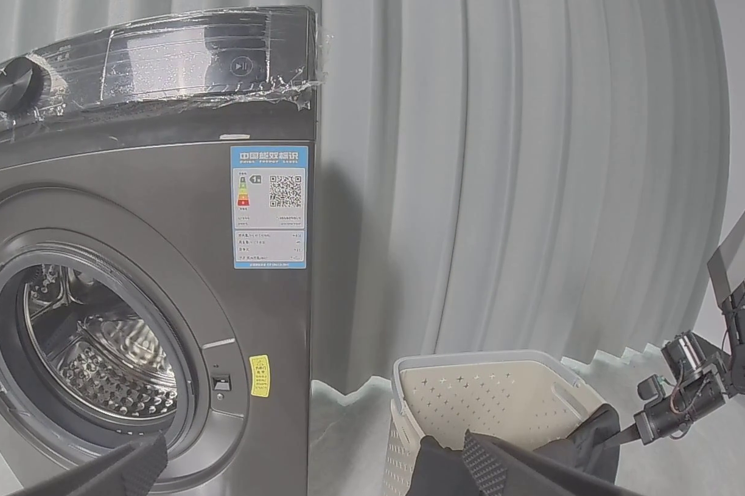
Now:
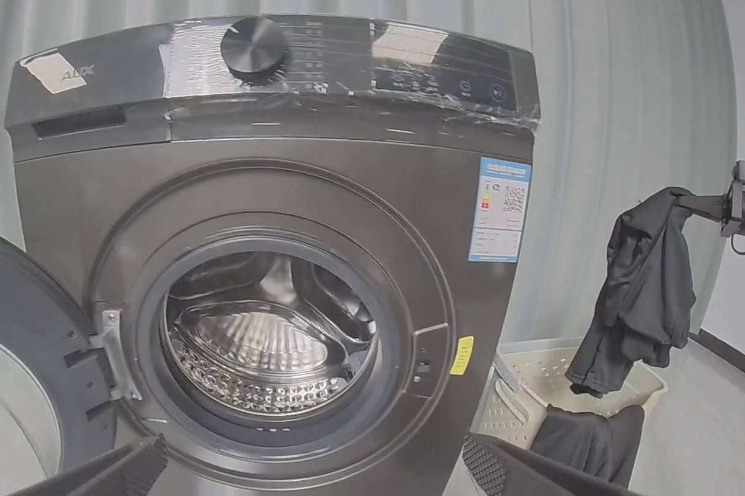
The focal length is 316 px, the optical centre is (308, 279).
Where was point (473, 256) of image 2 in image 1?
[240, 263]
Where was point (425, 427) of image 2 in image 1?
[249, 449]
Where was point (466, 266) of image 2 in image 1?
[233, 275]
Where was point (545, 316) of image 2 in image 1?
[496, 325]
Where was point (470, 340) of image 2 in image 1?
[263, 358]
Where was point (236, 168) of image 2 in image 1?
[22, 191]
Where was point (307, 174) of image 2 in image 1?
[67, 191]
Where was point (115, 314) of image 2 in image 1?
out of view
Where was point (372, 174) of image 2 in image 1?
[115, 184]
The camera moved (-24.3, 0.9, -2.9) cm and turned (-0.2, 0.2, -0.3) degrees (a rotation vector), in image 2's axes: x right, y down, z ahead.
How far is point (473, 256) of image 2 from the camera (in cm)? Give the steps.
Same point in image 1: (240, 263)
Lens distortion: too large to triangulate
Depth ≈ 32.1 cm
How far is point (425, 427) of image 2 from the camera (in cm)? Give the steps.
Same point in image 1: (249, 449)
Lens distortion: too large to triangulate
Depth ≈ 40.3 cm
